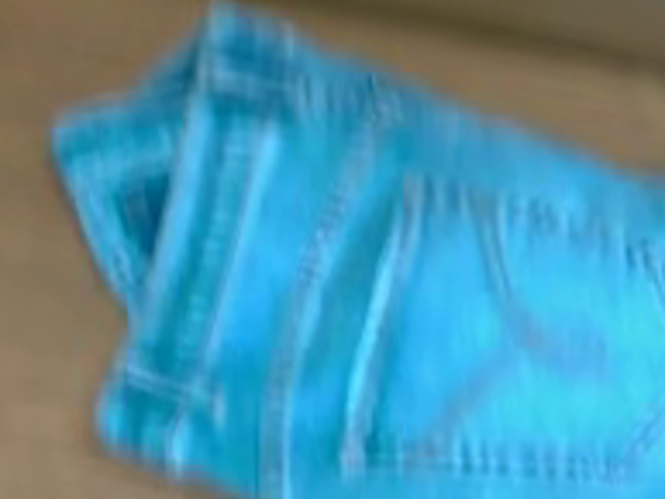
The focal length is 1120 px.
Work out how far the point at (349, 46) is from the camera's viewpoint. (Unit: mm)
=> 616
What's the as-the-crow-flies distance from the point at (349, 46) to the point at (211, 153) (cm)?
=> 11.7
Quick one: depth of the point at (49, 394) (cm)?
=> 53.2
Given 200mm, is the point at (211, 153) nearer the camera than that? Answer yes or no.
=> no
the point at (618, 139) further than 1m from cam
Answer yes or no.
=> no
